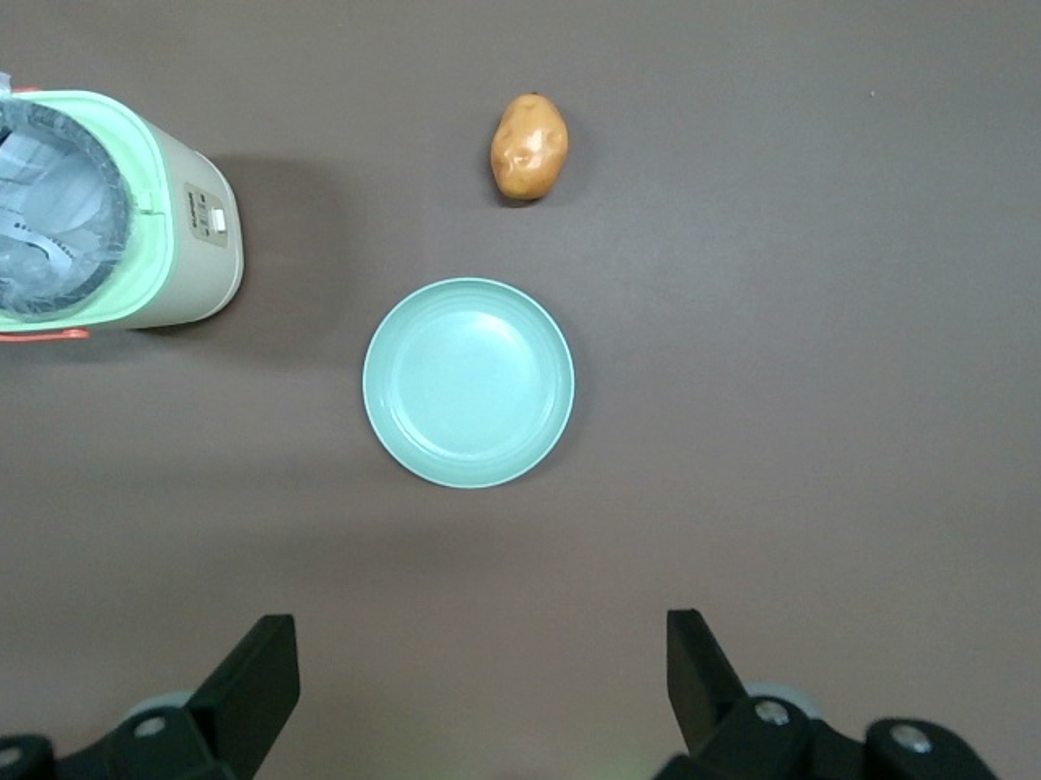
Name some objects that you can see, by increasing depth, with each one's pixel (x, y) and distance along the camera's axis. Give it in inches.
brown potato: [531, 142]; 21.5 in
turquoise plate: [469, 382]; 23.9 in

